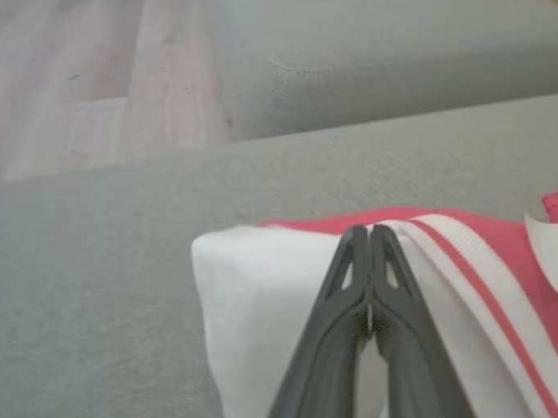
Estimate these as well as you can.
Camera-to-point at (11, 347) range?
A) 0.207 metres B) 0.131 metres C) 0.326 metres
A
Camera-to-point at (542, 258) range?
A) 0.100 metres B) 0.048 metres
A
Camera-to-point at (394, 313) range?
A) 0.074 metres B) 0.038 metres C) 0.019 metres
A
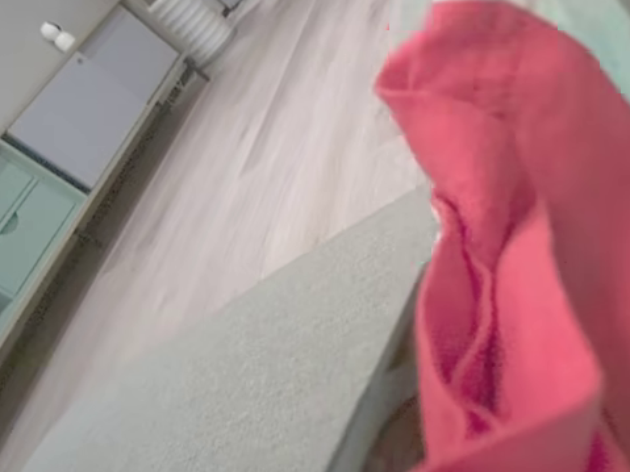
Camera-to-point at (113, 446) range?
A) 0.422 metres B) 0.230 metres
A
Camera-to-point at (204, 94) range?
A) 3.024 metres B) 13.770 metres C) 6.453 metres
A
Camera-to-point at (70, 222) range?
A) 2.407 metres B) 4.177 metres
A
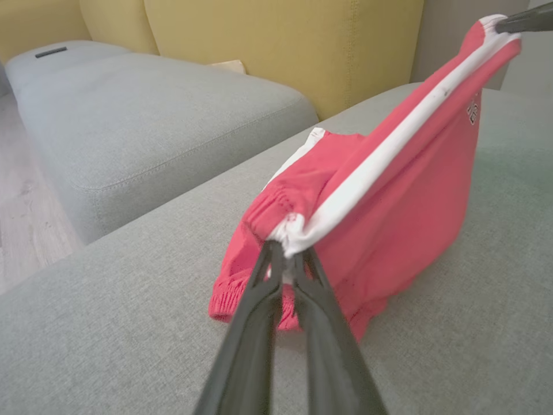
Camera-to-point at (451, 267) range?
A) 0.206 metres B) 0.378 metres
A
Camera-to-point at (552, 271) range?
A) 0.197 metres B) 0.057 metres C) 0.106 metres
A
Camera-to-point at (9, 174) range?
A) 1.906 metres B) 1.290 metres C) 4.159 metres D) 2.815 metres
B
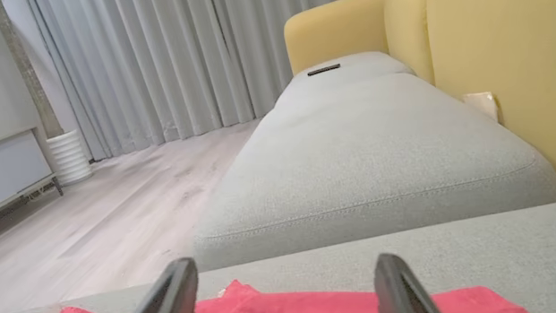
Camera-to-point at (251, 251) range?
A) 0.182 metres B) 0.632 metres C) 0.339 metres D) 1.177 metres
B
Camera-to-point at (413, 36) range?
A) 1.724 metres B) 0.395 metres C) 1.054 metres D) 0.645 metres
A
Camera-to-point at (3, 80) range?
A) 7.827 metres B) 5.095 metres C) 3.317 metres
C
